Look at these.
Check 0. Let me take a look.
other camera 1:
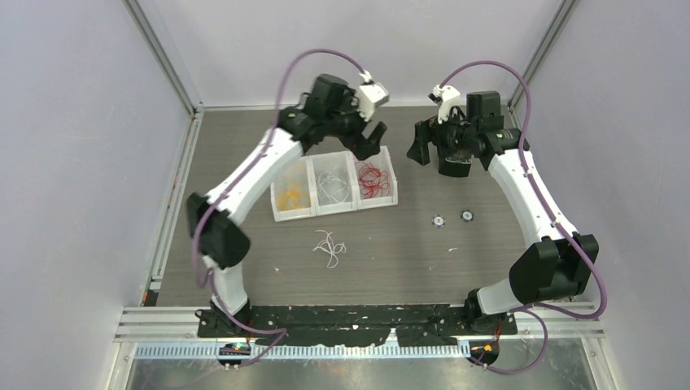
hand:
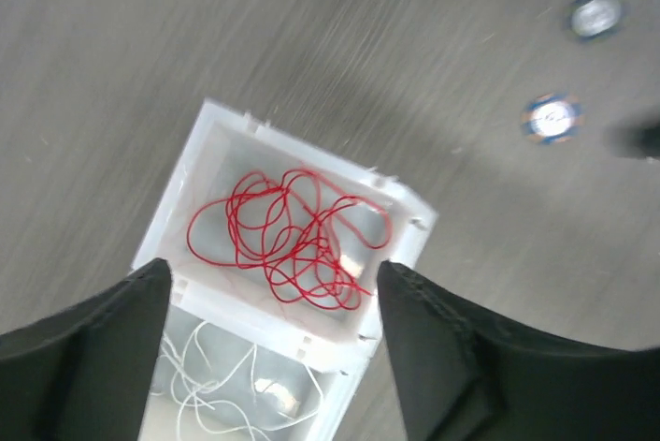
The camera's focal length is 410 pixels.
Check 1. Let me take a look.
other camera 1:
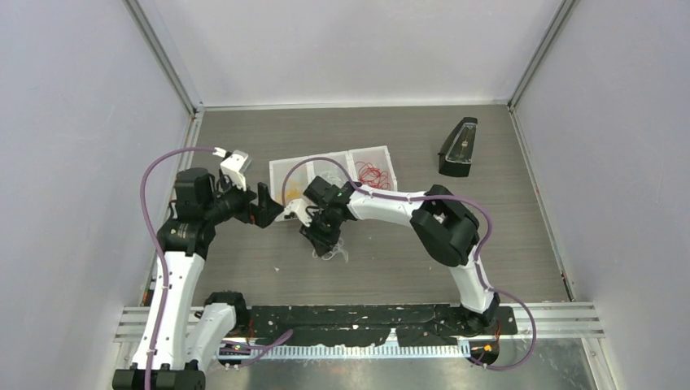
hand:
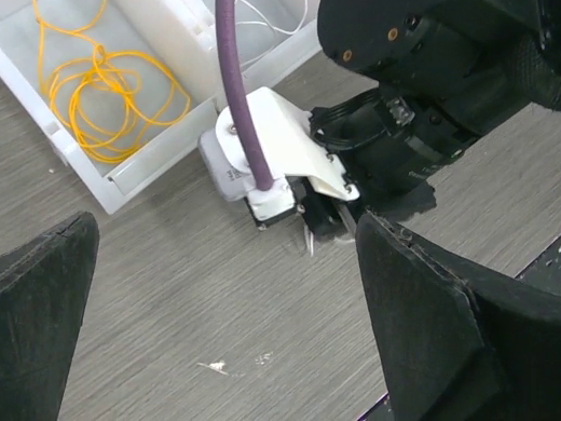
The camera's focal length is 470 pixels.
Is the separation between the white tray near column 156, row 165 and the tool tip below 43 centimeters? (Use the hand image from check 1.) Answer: Yes.
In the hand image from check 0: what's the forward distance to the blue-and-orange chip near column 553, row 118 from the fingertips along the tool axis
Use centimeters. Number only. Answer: 18.9
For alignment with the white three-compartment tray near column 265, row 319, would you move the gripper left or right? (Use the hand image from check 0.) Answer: left
